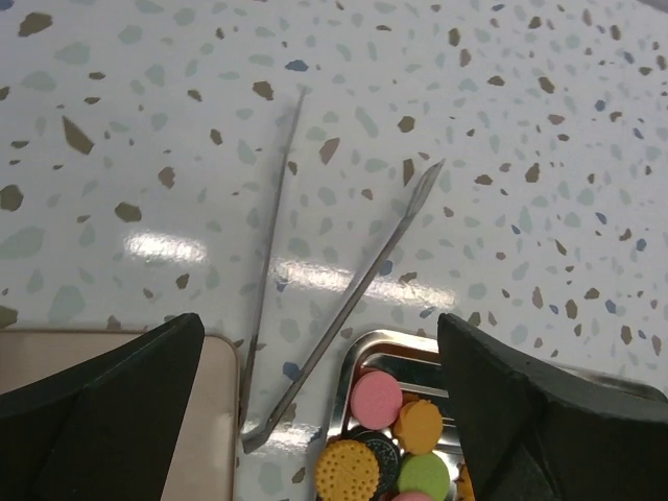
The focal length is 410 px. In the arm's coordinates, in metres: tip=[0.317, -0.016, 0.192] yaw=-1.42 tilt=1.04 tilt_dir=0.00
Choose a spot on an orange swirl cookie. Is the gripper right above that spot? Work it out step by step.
Orange swirl cookie: at (347, 469)
Going straight down, the gripper lands at: (270, 325)
Gap right in the picture ~ 0.056 m
Gap up in the picture ~ -0.104 m
Picture right, in the arm's axes = (cos(yaw), sin(yaw)) = (cos(-1.42), sin(-1.42)) = (0.150, -0.989)
Picture up, in the arm's axes = (-sin(yaw), cos(yaw)) = (0.989, 0.150)
Move = gap right * picture right + gap up * picture up = 0.056 * (0.150, -0.989) + (-0.104) * (0.989, 0.150) = (-0.094, -0.071) m
Target = tip + move = (0.317, -0.016) + (-0.094, -0.071) = (0.223, -0.087) m
Distance to move = sqrt((-0.094)**2 + (-0.071)**2) = 0.118 m
Lined up (within 0.02 m)? 0.118 >= 0.02, so no
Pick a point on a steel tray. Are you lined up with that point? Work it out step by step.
Steel tray: at (407, 355)
Going straight down, the gripper lands at: (270, 325)
Gap right in the picture ~ 0.115 m
Gap up in the picture ~ -0.024 m
Picture right, in the arm's axes = (cos(yaw), sin(yaw)) = (cos(-1.42), sin(-1.42)) = (0.150, -0.989)
Picture up, in the arm's axes = (-sin(yaw), cos(yaw)) = (0.989, 0.150)
Move = gap right * picture right + gap up * picture up = 0.115 * (0.150, -0.989) + (-0.024) * (0.989, 0.150) = (-0.006, -0.117) m
Target = tip + move = (0.317, -0.016) + (-0.006, -0.117) = (0.311, -0.133) m
Distance to move = sqrt((-0.006)**2 + (-0.117)**2) = 0.117 m
Lined up (within 0.02 m)? 0.117 >= 0.02, so no
